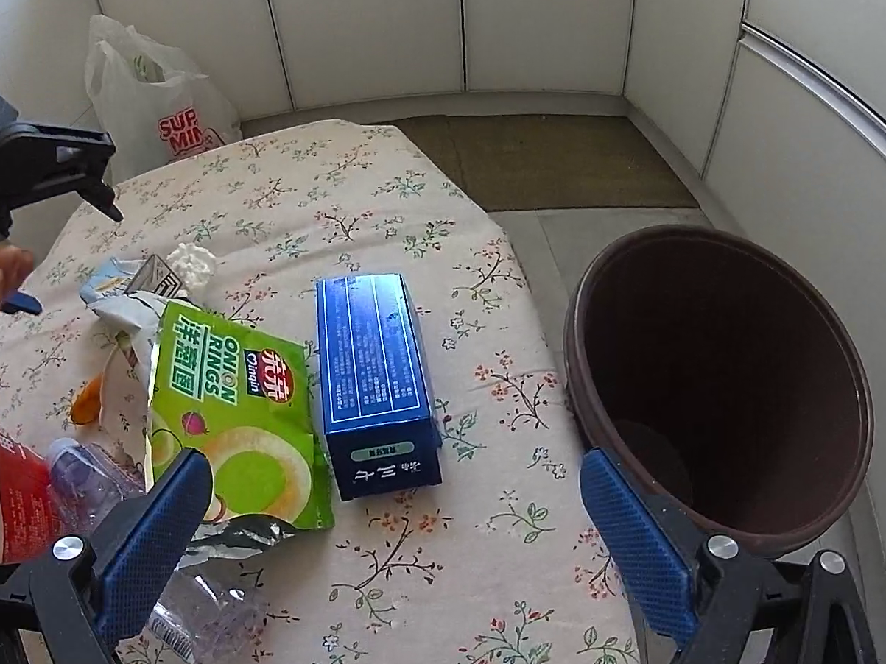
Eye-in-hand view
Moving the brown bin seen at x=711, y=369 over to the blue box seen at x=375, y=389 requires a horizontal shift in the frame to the left.
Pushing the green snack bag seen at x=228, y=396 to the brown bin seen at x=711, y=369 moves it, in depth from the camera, farther
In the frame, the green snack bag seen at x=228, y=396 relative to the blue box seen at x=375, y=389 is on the left.
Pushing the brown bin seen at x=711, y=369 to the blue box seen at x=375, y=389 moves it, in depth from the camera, closer
